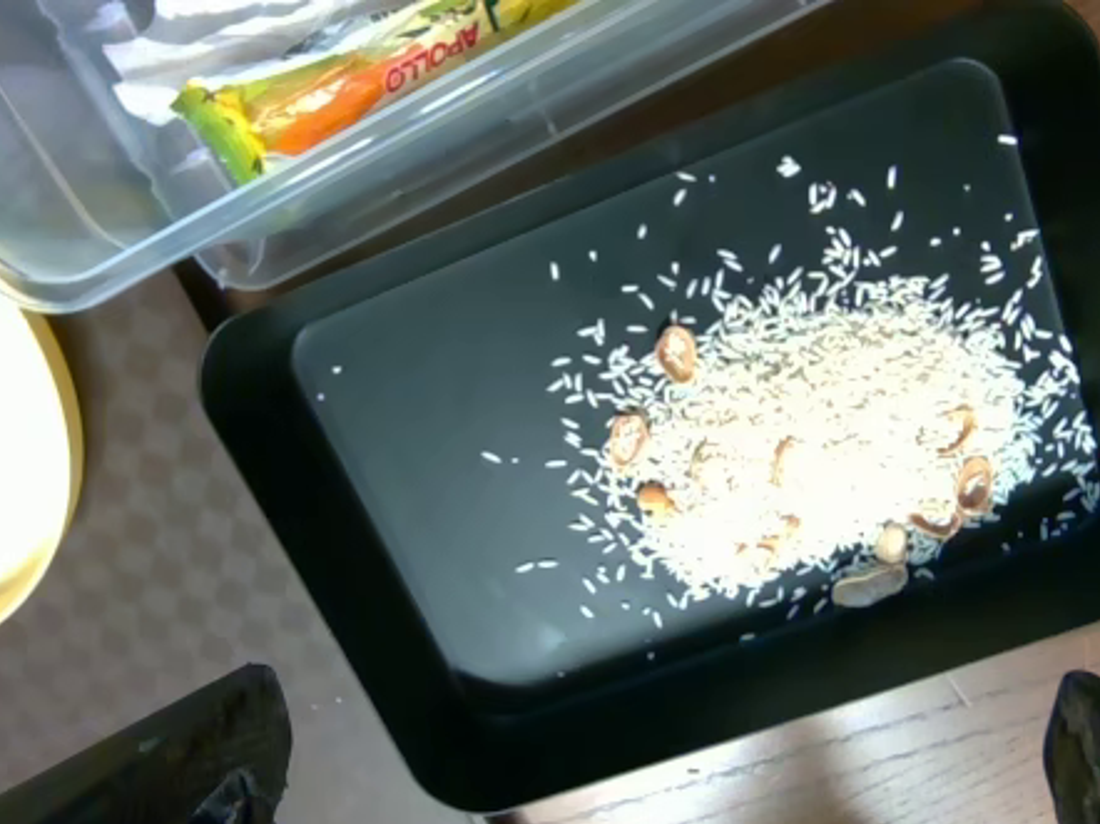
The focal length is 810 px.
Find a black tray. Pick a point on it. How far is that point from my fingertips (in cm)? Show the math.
Where the fingertips would meet: pixel (655, 741), depth ≈ 9.5 cm
Black tray: pixel (374, 377), depth ≈ 27.7 cm
Forward = object depth - fingertip depth = 27.7 - 9.5 = 18.2 cm
Right of the fingertips ≈ -9.7 cm
Down from the fingertips ≈ -5.8 cm
Straight-line distance = √(forward² + right² + down²) = √(18.2² + (-9.7)² + (-5.8)²) = 21.4 cm
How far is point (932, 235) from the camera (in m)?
0.259
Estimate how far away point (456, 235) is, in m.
0.260
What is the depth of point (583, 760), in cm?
29.3
